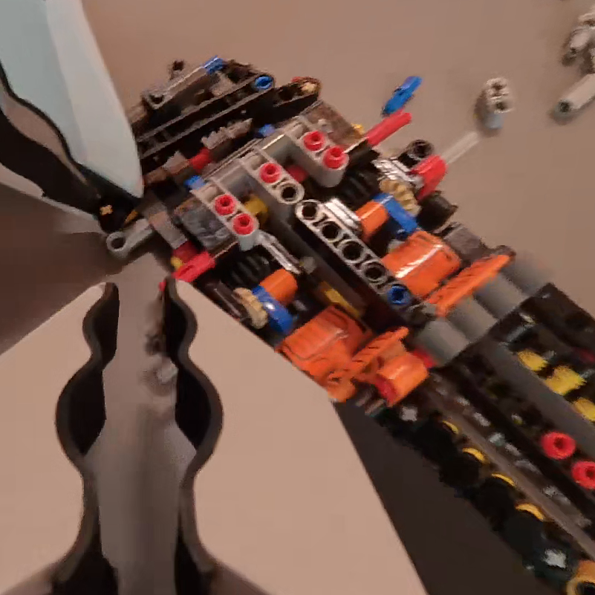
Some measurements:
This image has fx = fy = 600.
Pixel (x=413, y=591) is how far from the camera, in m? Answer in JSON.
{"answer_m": 0.07}

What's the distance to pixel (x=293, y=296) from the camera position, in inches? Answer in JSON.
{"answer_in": 7}

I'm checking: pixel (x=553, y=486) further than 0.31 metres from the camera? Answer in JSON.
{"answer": false}

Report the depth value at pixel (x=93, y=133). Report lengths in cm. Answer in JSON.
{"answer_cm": 16}

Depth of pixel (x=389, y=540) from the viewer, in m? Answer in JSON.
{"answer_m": 0.08}

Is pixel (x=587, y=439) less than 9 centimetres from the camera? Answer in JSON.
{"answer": false}

